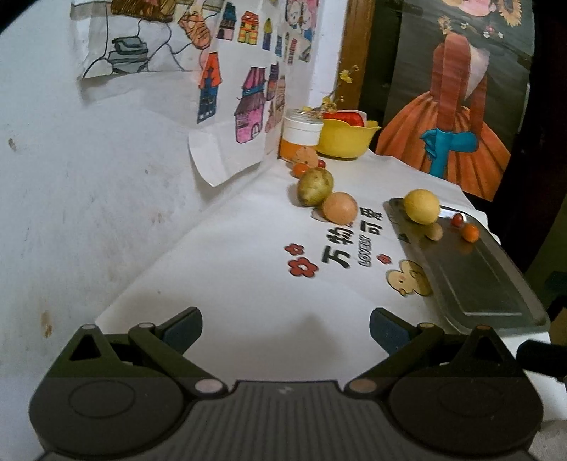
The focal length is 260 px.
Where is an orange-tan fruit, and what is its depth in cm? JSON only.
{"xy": [340, 207], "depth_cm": 33.9}
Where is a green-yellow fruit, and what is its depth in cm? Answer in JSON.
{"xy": [315, 186], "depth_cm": 36.0}
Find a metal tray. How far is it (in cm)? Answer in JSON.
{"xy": [496, 283], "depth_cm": 28.6}
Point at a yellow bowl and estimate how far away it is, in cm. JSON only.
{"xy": [345, 140], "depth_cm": 56.1}
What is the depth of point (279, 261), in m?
0.27
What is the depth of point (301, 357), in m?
0.18
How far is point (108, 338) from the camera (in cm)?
8.1
